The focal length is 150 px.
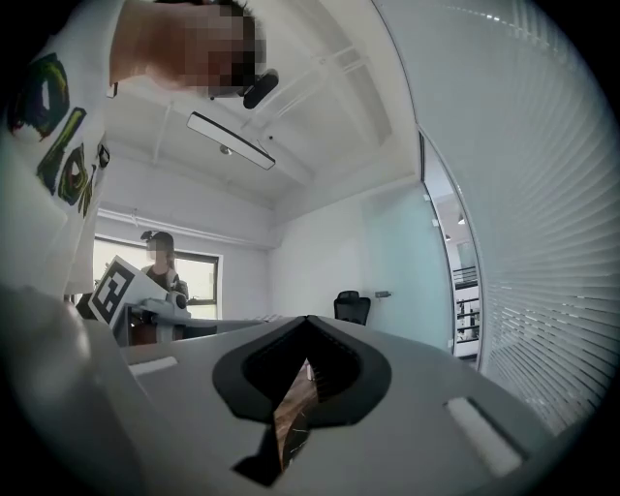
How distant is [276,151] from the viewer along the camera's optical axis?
2.238 meters

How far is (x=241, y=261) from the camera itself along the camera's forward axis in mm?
2890

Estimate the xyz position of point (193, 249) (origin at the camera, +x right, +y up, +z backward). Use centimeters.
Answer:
(-211.3, -8.7, -222.3)

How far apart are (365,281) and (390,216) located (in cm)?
95.1

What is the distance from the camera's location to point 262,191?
3.210m

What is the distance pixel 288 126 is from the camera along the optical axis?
1.939m

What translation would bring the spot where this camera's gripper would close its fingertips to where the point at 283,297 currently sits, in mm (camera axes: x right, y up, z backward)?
(-533, -1009, -2677)

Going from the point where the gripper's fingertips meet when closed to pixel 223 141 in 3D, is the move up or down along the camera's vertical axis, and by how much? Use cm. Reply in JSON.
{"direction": "up", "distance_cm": 128.5}

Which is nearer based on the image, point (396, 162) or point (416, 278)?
point (416, 278)

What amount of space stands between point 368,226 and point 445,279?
119.9 centimetres

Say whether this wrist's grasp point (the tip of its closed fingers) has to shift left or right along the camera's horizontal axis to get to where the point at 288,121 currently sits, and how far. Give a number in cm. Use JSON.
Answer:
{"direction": "left", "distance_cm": 33.7}

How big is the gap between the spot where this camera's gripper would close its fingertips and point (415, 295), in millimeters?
1937

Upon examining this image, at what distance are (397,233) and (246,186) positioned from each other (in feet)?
10.036

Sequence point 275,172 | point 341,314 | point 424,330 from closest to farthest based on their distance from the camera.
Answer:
1. point 424,330
2. point 341,314
3. point 275,172

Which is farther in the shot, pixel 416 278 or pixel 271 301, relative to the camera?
pixel 271 301

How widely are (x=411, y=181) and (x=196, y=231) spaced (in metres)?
3.142

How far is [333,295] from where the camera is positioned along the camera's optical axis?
214.2cm

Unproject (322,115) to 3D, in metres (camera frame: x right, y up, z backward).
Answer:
(0.180, 1.992, -1.821)

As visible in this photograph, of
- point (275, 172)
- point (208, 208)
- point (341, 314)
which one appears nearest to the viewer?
point (341, 314)

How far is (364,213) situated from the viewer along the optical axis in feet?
6.788

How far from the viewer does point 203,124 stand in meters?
1.088

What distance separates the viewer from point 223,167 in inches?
92.99

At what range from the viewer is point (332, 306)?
211.3cm

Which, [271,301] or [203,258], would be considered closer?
[203,258]

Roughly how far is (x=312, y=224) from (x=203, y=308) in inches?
103.47

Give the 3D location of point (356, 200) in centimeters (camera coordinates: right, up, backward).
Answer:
(73.1, 70.2, -218.7)

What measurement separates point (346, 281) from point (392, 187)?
5.000ft
